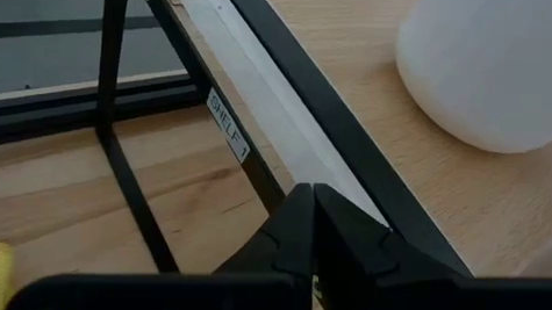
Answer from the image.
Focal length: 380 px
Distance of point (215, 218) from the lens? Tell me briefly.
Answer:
Approximately 0.262 meters.
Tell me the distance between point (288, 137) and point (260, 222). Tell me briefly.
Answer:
I'd say 0.167 meters.
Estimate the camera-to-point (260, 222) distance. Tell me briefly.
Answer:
Roughly 0.275 meters from the viewpoint.
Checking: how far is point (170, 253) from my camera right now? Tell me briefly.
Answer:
0.237 meters from the camera.
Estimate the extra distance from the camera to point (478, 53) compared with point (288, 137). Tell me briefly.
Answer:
Point (478, 53) is farther by 0.026 meters.
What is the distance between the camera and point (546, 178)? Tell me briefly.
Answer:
Close to 0.178 meters.
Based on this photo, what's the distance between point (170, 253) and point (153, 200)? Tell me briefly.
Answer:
Close to 0.038 meters.
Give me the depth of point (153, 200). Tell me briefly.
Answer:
It's roughly 0.253 meters from the lens.
